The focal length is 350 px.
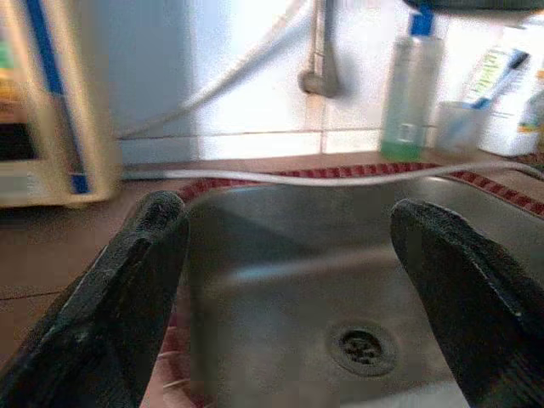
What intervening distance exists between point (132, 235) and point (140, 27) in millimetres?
416

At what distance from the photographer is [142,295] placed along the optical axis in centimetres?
6.8

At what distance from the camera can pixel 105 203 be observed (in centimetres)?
35.6

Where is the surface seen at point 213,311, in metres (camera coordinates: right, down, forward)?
(-0.072, 0.129, 0.411)

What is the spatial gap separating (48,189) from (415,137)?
1.520 ft

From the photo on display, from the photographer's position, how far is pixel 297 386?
1.168ft

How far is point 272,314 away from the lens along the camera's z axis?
0.43 m

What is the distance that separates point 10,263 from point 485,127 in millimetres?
656

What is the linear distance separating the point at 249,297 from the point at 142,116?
0.28m

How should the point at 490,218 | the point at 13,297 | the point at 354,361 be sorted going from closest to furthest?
the point at 13,297 → the point at 354,361 → the point at 490,218

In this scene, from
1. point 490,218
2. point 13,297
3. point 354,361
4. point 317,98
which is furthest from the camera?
point 317,98

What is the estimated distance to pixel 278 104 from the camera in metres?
0.49

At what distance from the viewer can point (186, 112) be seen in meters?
0.46

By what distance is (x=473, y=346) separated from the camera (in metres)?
0.07

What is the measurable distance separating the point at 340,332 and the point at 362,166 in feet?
0.76

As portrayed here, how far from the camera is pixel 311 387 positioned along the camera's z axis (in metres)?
0.36

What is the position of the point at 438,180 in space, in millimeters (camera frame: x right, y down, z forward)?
(235, -35, 484)

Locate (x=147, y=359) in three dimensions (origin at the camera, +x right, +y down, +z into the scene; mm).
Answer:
(-27, 34, 73)

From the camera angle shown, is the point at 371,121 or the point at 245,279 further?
the point at 371,121

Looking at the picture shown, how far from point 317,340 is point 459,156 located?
0.36 meters

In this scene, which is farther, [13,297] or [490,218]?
[490,218]

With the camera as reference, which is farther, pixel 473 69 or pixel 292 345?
pixel 473 69

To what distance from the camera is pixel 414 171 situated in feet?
1.58
